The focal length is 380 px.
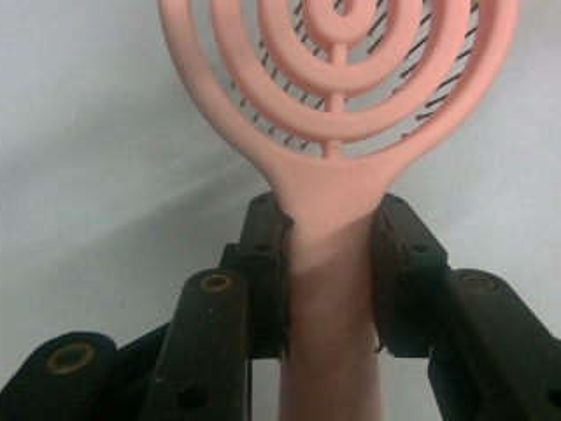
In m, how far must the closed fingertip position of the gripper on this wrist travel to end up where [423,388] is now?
0.086

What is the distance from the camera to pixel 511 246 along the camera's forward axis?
158 mm

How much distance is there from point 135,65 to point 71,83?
28 millimetres

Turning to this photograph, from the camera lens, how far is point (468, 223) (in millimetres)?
159

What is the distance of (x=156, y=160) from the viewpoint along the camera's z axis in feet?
0.518

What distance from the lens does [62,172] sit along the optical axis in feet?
0.511

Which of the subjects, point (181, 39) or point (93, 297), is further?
point (93, 297)

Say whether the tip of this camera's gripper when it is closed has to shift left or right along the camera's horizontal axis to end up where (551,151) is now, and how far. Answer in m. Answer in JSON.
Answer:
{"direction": "right", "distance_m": 0.107}

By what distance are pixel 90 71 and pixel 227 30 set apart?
12.3 cm

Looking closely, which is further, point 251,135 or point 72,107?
point 72,107

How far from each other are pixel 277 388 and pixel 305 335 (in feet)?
0.262

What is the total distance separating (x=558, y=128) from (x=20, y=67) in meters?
0.236

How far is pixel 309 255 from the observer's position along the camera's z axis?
77mm

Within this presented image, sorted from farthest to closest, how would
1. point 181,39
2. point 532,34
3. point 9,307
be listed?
1. point 532,34
2. point 9,307
3. point 181,39

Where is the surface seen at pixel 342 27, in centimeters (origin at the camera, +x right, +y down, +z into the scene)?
(1.1, -3.4, 6.9)

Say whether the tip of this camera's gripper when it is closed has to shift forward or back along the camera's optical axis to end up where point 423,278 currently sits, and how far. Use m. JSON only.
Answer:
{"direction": "back", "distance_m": 0.048}

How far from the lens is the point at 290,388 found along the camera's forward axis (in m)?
0.081

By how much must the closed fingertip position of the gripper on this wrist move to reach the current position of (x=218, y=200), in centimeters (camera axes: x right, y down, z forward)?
(-3.8, -1.1, 4.4)

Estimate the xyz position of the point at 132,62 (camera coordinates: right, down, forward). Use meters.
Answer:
(-0.064, -0.064, 0.163)

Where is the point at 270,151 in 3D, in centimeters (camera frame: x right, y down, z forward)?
(-0.2, -1.1, 7.3)

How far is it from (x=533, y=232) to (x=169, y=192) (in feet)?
0.508

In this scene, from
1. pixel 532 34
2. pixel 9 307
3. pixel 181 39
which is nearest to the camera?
pixel 181 39

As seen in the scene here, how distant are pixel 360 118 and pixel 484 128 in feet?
0.397

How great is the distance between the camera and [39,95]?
16.0 cm

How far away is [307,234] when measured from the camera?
0.077 metres

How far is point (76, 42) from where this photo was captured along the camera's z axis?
0.164 m
